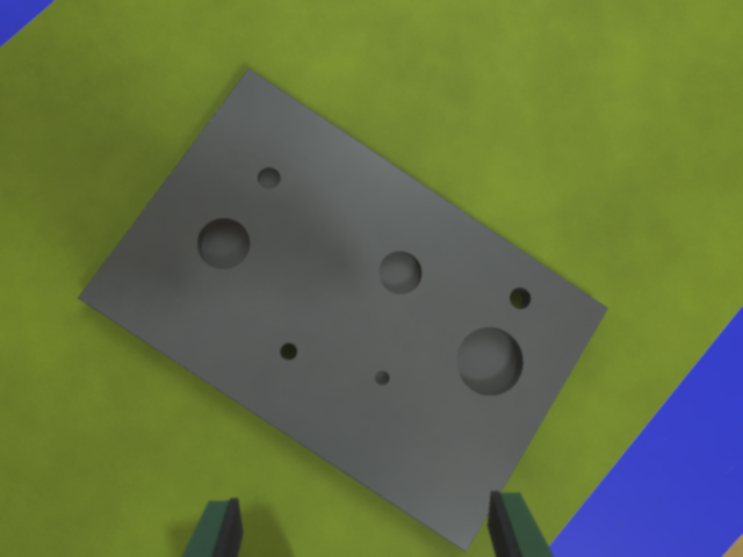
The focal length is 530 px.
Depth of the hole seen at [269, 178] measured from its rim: 0.2 in
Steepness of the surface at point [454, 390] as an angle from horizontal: 0°
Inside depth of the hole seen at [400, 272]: 0.2 in
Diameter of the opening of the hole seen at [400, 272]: 0.7 in
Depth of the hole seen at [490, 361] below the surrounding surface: 0.3 in
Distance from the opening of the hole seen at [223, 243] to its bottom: 0.3 in
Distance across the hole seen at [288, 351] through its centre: 0.3 in
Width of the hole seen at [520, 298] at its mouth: 0.4 in
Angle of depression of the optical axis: 82°
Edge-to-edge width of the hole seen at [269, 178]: 0.4 in
